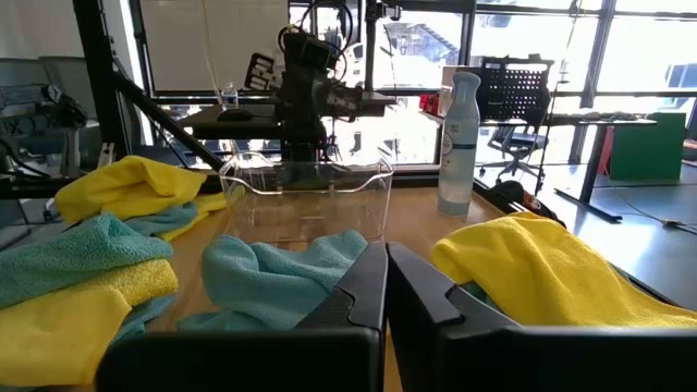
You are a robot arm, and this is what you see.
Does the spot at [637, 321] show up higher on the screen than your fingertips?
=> No.
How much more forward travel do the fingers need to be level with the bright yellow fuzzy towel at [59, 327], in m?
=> Approx. 0.131 metres.
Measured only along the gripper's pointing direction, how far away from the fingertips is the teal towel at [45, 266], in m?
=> Estimated 0.177 metres.
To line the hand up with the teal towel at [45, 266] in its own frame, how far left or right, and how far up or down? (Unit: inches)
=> It's 11.4 inches left and 4.5 inches down.
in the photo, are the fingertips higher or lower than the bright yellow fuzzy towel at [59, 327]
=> The fingertips are higher in the photo.
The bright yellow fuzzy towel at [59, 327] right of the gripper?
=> No
